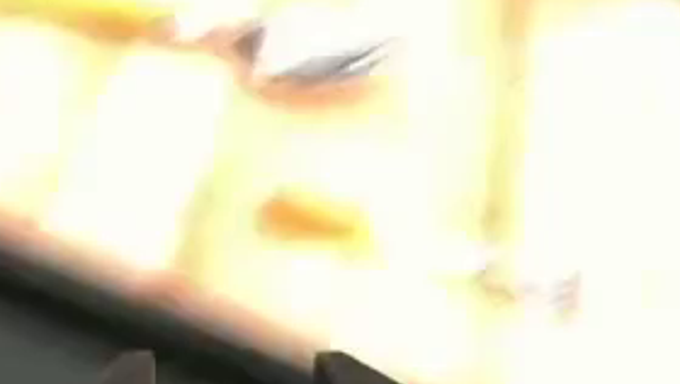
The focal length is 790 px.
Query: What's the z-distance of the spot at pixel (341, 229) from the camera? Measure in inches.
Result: About 12.8 inches
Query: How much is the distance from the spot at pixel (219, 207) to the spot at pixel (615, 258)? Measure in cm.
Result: About 19.3 centimetres
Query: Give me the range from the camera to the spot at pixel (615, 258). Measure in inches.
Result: About 15.4 inches
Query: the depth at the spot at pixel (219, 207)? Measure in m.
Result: About 0.302 metres
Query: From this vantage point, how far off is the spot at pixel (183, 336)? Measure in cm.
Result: About 25.4 centimetres
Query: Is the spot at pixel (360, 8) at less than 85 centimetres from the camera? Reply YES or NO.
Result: YES
